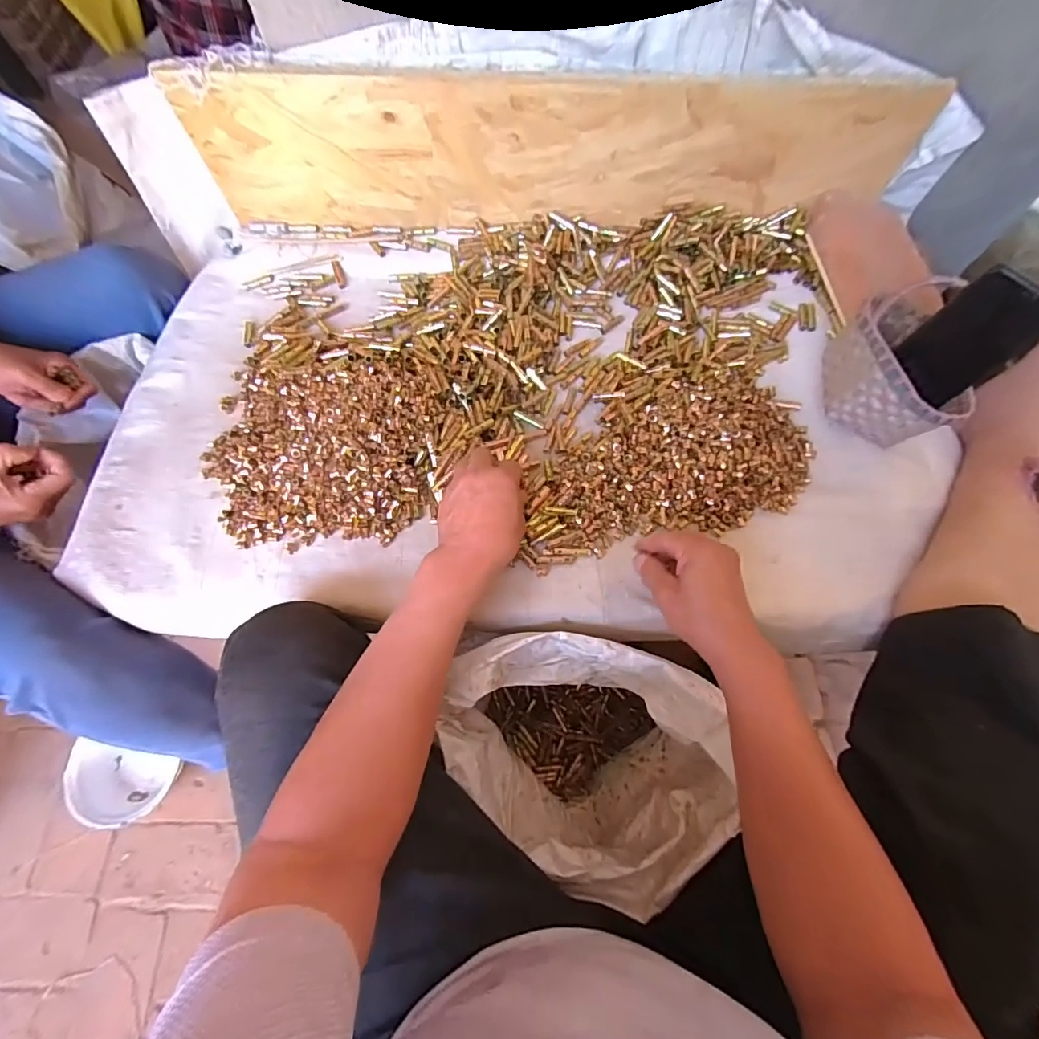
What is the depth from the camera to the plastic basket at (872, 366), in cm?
50.9
